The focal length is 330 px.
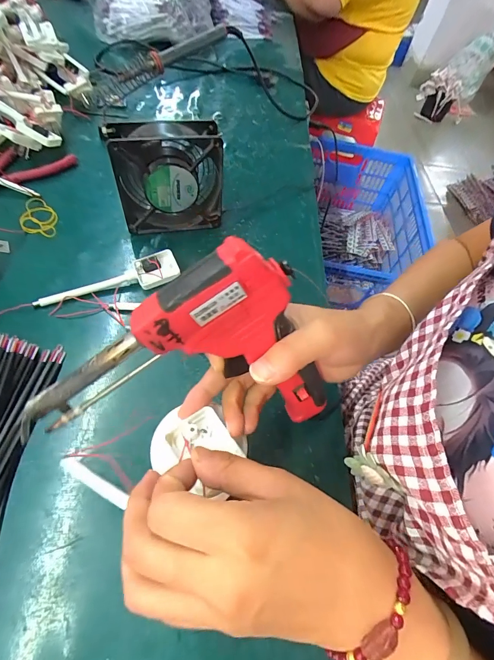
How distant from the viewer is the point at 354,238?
1.159 meters

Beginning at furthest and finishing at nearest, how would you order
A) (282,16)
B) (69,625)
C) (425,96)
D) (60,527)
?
(425,96) → (282,16) → (60,527) → (69,625)

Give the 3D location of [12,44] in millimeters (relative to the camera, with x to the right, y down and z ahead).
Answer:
(-372, -451, 528)

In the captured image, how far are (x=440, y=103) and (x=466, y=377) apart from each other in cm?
256.2

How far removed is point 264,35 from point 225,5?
4.36 inches

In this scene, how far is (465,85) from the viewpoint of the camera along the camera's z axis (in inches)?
81.17

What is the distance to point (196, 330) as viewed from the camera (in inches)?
7.70

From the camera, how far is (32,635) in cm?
22.1

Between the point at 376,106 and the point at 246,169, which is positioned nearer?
the point at 246,169

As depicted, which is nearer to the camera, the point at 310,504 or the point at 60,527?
the point at 310,504

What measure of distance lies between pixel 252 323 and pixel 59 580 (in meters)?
0.229

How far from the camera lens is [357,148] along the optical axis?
1.173m

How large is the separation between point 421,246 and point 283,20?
0.740 m

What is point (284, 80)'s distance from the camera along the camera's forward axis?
69.5 cm

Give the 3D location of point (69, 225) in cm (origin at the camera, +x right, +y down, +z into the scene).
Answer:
(-22.9, -13.4, 42.9)

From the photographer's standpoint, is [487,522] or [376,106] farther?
[376,106]

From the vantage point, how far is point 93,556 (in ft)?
0.809

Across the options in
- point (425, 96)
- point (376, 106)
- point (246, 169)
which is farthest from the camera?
point (425, 96)

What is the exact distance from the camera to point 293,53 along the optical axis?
810 millimetres

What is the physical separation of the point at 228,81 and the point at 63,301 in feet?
1.983

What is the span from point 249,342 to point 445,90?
2.641m

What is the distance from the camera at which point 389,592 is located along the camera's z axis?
0.158 metres

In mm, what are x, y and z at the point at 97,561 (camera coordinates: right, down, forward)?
(-110, 170, 245)
